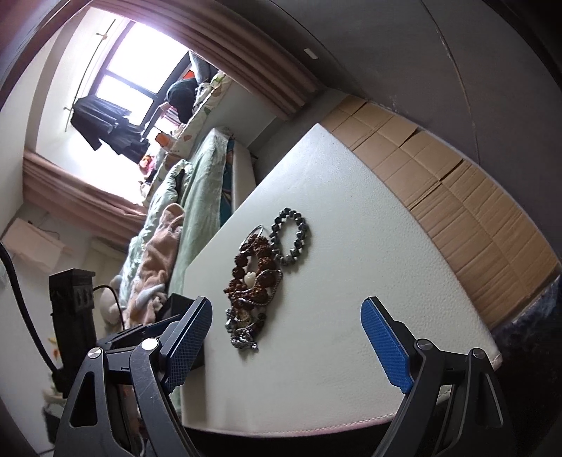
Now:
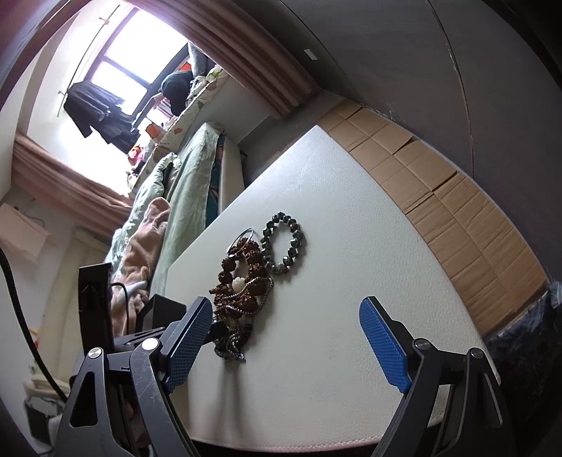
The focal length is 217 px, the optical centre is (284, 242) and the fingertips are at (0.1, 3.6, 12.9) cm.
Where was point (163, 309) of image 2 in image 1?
[180, 308]
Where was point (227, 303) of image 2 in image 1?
[239, 296]
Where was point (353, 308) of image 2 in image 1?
[358, 298]
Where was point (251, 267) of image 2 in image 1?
[260, 261]
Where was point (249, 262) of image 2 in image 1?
[259, 256]
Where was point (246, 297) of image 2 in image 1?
[257, 289]
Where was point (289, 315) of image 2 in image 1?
[298, 304]
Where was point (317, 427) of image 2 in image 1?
[324, 412]
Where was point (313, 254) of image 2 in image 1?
[318, 245]
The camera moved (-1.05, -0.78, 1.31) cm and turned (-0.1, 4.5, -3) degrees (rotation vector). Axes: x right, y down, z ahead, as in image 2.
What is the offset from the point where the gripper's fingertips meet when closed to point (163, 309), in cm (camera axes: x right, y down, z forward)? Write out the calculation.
Same point in image 1: (180, 308)
Lens distortion: too large to triangulate
Depth ≈ 28.0 cm
Right of the camera ≈ -18.3 cm
Down from the camera ≈ 10.2 cm
From the fingertips = (right, down, depth) - fingertips = (-18.3, 10.2, 28.0) - (0.1, 3.6, 12.9) = (-18.4, 6.6, 15.1) cm
Between the fingers? no
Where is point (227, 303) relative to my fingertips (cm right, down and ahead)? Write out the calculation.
Same point in image 1: (239, 296)
Lens distortion: small
Corrected for the turn = (239, 296) rotated by (0.1, -4.5, 3) degrees = (218, 294)
Shift in x = 218 - 227 = -9 px, too small to triangulate
Depth ≈ 22.2 cm
Right of the camera ≈ -6.2 cm
Down from the camera ≈ 6.6 cm
From the fingertips = (right, down, depth) - fingertips = (-6.2, 6.6, 22.2) - (0.1, 3.6, 12.9) = (-6.3, 3.0, 9.3) cm
Between the fingers? no
